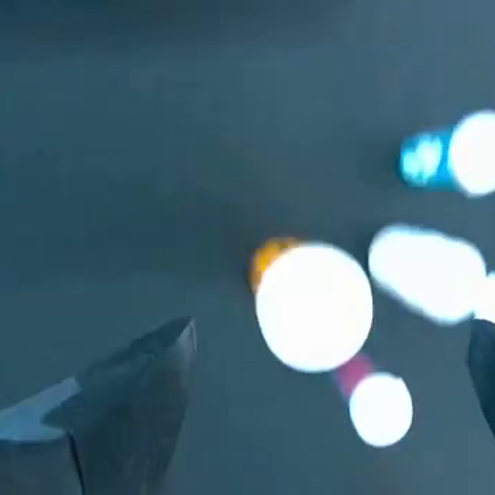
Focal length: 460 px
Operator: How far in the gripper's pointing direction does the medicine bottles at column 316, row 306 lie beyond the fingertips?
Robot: 0.070 metres.
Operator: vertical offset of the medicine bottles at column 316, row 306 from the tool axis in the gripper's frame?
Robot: Down 0.026 metres.
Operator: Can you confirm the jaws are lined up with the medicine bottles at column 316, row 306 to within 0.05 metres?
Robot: Yes.
